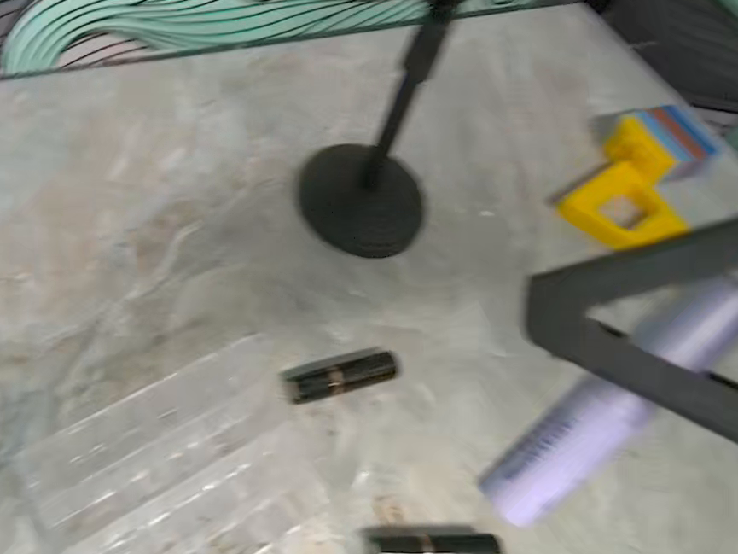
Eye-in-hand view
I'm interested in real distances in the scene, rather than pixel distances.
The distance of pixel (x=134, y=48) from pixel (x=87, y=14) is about 59 millimetres.
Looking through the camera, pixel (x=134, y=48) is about 557 millimetres away.
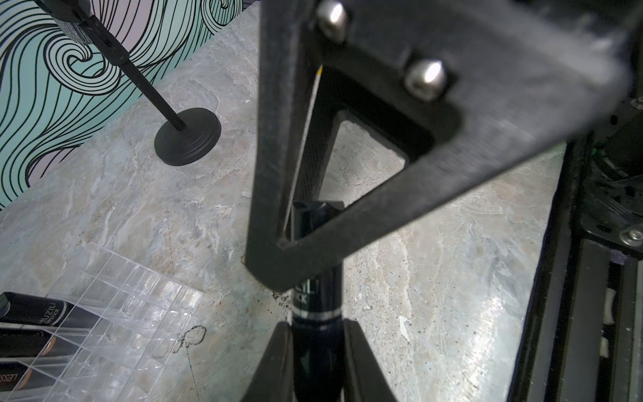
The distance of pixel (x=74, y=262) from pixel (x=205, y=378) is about 255 millimetres.
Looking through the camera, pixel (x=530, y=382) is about 180 millimetres away.
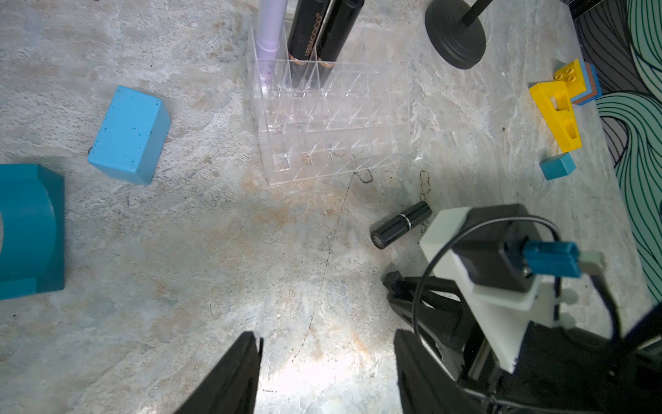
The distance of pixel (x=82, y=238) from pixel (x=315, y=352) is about 196 millimetres.
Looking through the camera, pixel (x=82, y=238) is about 164 millimetres away.
